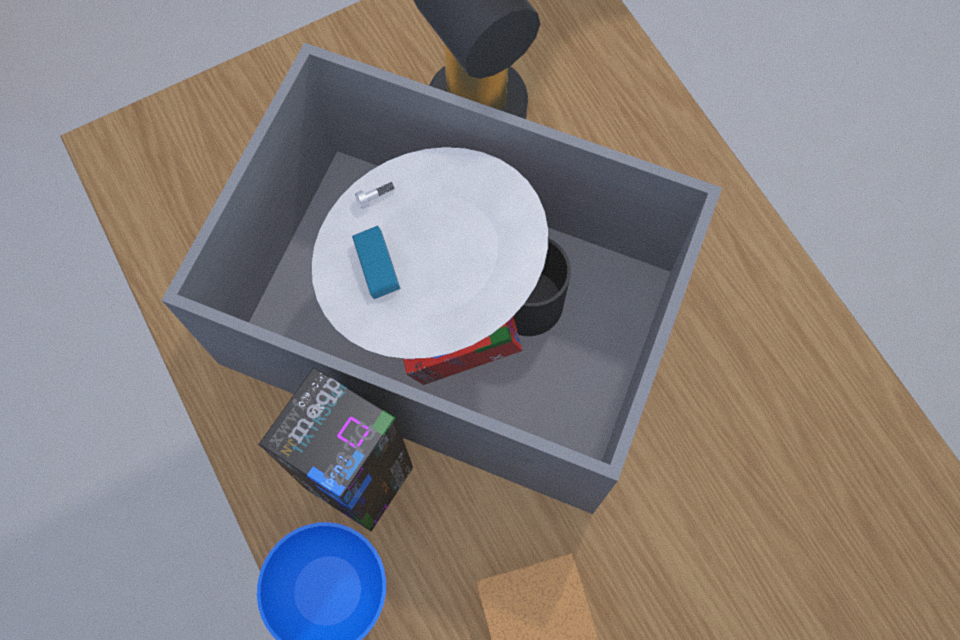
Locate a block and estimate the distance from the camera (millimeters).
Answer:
(376, 262), 790 millimeters

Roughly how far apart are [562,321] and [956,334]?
1225mm

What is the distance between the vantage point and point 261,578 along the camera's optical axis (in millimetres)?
799

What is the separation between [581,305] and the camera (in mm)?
918

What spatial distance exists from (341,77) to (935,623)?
706mm

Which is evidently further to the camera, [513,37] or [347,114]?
[347,114]

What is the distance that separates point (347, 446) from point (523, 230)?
0.23 m

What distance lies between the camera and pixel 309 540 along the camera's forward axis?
32.60 inches

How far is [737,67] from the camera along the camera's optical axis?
201.5cm

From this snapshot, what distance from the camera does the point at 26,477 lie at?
1.72 m

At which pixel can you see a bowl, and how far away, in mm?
(321, 585), 829 mm

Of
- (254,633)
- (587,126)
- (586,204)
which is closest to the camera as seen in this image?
(586,204)

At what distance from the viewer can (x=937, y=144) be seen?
1950mm

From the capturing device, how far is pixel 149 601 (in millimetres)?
1648

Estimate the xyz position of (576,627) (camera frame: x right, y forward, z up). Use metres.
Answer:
(0.081, 0.790, -0.258)

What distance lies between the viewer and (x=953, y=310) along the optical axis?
71.88 inches

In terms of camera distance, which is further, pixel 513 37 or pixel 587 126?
pixel 587 126

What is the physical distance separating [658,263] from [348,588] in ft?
1.38

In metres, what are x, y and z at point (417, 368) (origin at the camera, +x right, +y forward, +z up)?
(-0.052, 0.792, -0.041)
